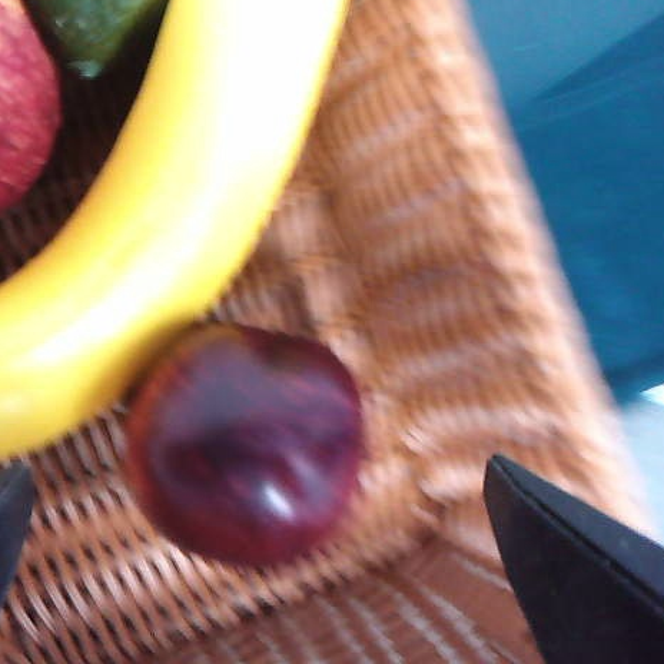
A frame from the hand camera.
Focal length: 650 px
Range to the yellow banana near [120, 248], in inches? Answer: The yellow banana near [120, 248] sits about 6.1 inches away.
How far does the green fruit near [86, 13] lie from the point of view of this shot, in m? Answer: Its depth is about 0.161 meters.
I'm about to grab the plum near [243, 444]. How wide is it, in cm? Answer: Probably around 5.5 centimeters.
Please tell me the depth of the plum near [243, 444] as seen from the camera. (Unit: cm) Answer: It's roughly 13.7 centimeters from the lens.
